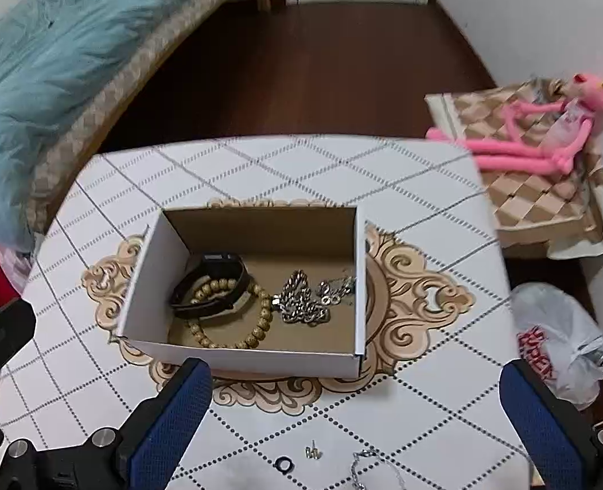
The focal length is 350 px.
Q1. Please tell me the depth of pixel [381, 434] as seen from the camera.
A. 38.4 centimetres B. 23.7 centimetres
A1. B. 23.7 centimetres

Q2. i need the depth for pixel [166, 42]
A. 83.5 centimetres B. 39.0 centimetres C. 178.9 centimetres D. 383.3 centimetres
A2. A. 83.5 centimetres

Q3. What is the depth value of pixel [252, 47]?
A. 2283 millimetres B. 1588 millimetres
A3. B. 1588 millimetres

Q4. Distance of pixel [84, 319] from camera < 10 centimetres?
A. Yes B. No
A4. B. No

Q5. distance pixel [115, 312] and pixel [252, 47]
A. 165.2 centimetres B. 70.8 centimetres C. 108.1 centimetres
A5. A. 165.2 centimetres

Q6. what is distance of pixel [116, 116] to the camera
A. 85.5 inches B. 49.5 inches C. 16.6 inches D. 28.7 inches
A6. D. 28.7 inches

